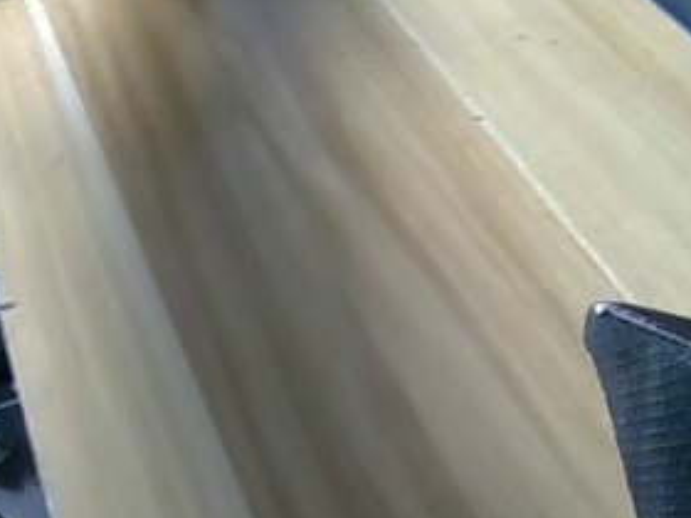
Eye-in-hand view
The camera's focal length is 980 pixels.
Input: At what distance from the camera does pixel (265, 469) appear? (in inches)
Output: Depth: 11.0 in.
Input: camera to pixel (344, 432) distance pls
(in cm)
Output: Somewhere near 28.8 cm.
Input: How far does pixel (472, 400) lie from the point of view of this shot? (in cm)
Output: Around 29.7 cm.
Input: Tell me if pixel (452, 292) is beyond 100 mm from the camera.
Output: yes
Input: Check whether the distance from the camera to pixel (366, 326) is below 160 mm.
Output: no
